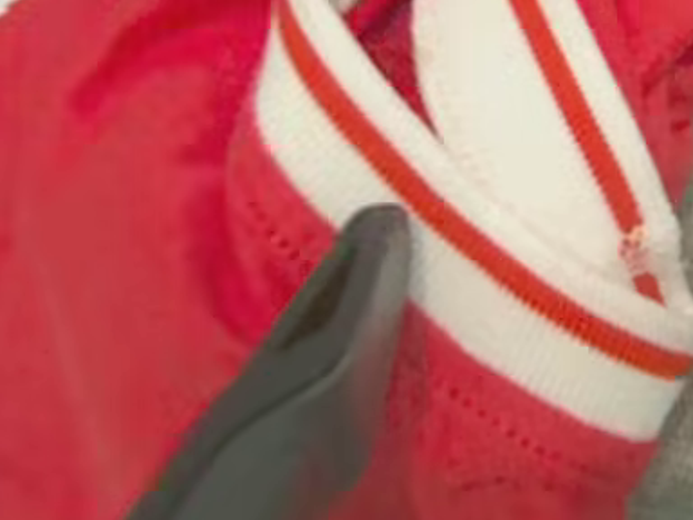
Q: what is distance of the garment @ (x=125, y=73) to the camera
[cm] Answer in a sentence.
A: In camera coordinates, the garment @ (x=125, y=73) has a depth of 12.4 centimeters.
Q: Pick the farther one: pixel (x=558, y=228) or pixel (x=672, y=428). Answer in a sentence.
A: For pixel (x=558, y=228) versus pixel (x=672, y=428), the deeper object is pixel (x=672, y=428).
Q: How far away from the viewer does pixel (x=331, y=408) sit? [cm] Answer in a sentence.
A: Looking through the camera, pixel (x=331, y=408) is about 8.3 centimeters away.
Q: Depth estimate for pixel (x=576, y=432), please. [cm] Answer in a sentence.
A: The distance from the camera to pixel (x=576, y=432) is 9.5 centimeters.
